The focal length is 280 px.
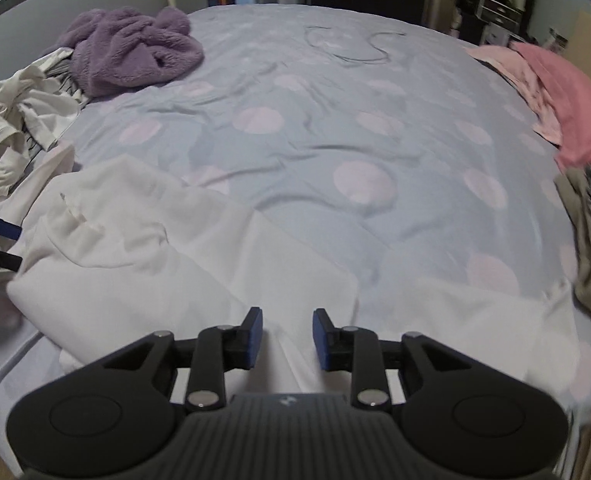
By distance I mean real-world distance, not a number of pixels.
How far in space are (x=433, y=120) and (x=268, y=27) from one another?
671 mm

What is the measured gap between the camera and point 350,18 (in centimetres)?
90.7

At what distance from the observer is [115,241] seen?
227 millimetres

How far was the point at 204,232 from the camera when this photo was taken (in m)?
0.258

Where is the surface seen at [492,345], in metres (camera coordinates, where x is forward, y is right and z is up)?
(0.207, 0.181, -0.095)

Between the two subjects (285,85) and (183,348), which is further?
(285,85)

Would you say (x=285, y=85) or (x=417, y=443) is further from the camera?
(x=285, y=85)

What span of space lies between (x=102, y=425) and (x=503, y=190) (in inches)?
18.09

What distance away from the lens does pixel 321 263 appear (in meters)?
0.245

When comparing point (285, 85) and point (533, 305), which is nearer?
point (533, 305)

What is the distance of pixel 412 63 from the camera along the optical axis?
1.965ft

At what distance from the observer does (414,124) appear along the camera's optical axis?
406 mm

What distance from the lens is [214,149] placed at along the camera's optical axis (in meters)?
0.343

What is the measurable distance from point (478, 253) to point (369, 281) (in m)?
0.136

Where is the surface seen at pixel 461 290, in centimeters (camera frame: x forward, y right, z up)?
(24.0, 15.8, -4.7)

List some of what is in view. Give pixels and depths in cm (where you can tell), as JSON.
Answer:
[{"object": "thin cord", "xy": [358, 59]}, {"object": "purple fleece", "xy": [131, 53], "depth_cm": 43.9}]

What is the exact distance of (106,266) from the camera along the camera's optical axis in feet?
0.688

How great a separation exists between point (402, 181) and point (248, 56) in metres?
0.485
